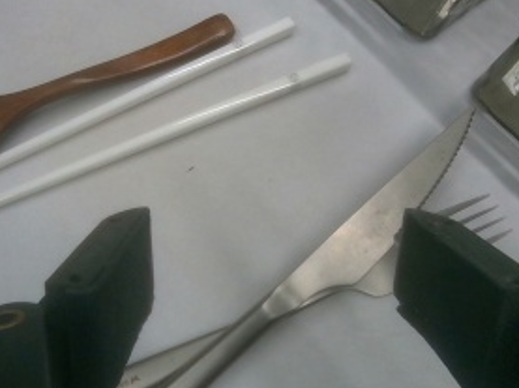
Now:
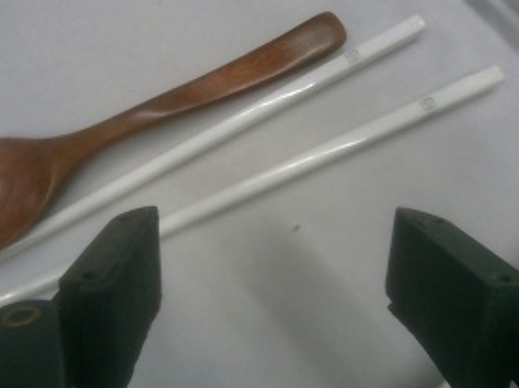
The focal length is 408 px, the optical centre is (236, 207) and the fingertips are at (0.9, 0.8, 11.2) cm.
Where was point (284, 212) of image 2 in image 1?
[181, 157]
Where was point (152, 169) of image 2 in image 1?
[79, 122]
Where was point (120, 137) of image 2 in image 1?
[54, 97]
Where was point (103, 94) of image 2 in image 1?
[45, 69]
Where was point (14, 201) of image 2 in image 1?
out of view
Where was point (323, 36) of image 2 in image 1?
[216, 30]
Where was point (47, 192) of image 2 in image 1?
out of view
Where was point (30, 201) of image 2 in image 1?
out of view
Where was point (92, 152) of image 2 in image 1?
[31, 107]
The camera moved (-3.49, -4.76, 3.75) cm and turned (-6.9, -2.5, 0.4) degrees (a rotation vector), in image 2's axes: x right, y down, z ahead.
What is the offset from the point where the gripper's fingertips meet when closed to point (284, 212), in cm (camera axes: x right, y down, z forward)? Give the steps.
Same point in image 1: (181, 157)
Lens distortion: small
With the camera's turn undone = (181, 157) rotated by (6.9, 2.5, -0.4) degrees = (198, 107)
Shift in y = 107 - 212 = -105 px
Pixels from centre = 107 - 207 = -100 px
Depth = (focal length × move down - pixels from centre × move ahead) / shift = (408 × (-4.76) - (-100) × 3.75) / (-105) = (-1942.08 - (-375)) / (-105) = -1567.08 / (-105) = 14.9 cm
Right of the camera = (x - centre x) × depth / focal length = (284 - 236) × 14.9 / 408 = 1.8 cm
Down from the camera = (y - centre y) × depth / focal length = (212 - 207) × 14.9 / 408 = 0.2 cm
Offset = (right, down, depth) - fingertips = (1.8, 0.2, 14.9) - (0.9, 0.8, 11.2) = (0.9, -0.6, 3.7) cm
Would the fingertips close on that exact spot? no
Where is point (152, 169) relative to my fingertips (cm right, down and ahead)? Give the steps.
Same point in image 1: (79, 122)
Lens distortion: small
With the camera's turn undone = (79, 122) rotated by (6.9, 2.5, -0.4) degrees = (94, 72)
Shift in y = 72 - 169 = -97 px
Pixels from centre = 72 - 207 = -135 px
Depth = (focal length × move down - pixels from centre × move ahead) / shift = (408 × (-4.76) - (-135) × 3.75) / (-97) = (-1942.08 - (-506.25)) / (-97) = -1435.83 / (-97) = 14.8 cm
Right of the camera = (x - centre x) × depth / focal length = (152 - 236) × 14.8 / 408 = -3.0 cm
Down from the camera = (y - centre y) × depth / focal length = (169 - 207) × 14.8 / 408 = -1.4 cm
Offset = (right, down, depth) - fingertips = (-3.0, -1.4, 14.8) - (0.9, 0.8, 11.2) = (-3.9, -2.2, 3.6) cm
Would the fingertips close on that exact spot? no
